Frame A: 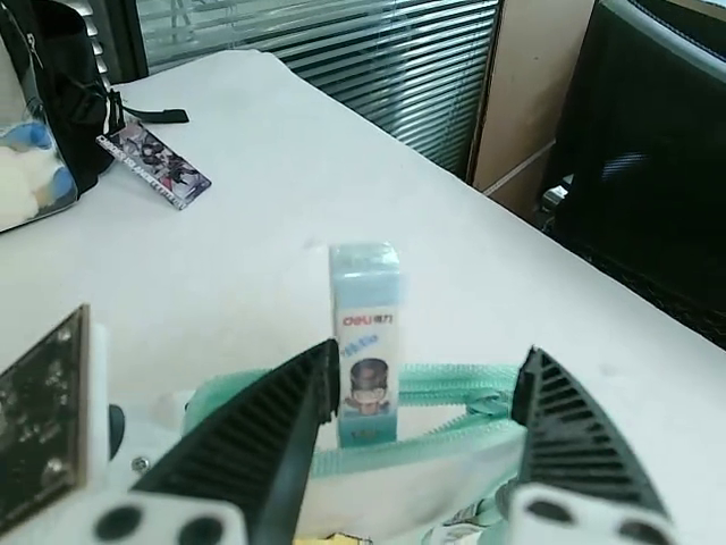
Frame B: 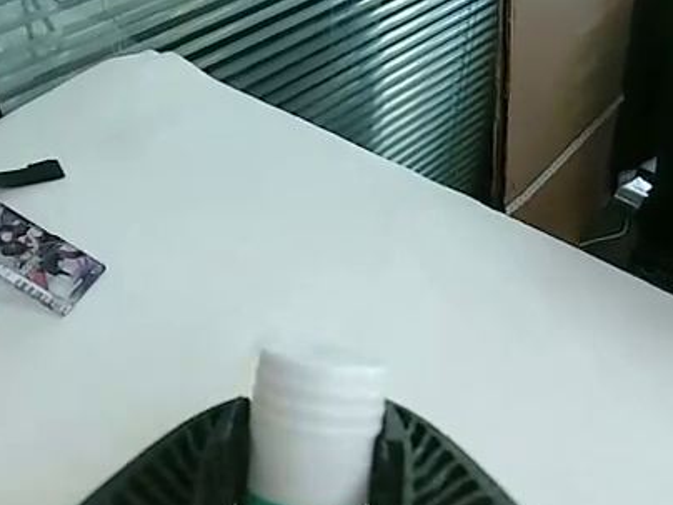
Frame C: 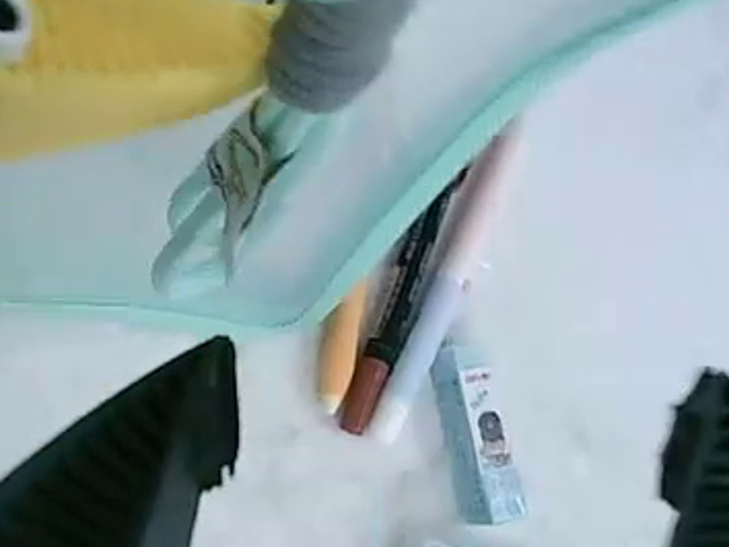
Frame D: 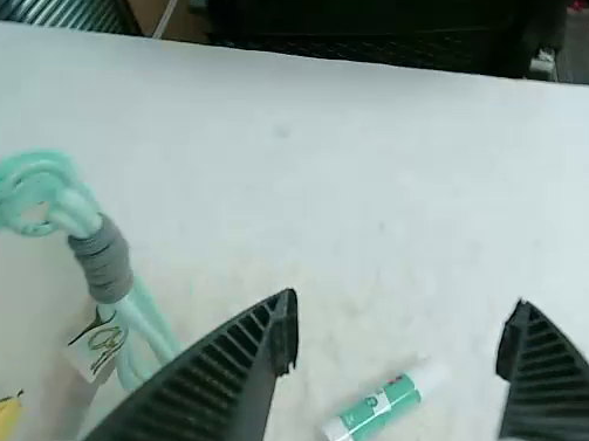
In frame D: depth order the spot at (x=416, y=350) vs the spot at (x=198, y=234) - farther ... spot at (x=198, y=234)
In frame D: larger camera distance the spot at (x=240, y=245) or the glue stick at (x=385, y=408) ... spot at (x=240, y=245)
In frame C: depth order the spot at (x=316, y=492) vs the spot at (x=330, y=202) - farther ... spot at (x=316, y=492)
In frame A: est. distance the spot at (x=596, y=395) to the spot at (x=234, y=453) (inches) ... 14.7
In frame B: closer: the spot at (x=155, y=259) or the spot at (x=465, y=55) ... spot at (x=155, y=259)
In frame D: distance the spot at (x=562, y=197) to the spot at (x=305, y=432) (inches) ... 10.0
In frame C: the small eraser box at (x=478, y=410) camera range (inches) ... 12.8
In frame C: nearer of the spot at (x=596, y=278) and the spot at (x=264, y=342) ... spot at (x=264, y=342)
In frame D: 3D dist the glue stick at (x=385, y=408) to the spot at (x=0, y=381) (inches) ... 9.5
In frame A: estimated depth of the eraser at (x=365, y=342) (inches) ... 4.9
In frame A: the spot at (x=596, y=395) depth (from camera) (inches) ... 15.8
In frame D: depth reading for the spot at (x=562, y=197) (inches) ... 15.3
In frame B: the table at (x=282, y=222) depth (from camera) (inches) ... 21.2
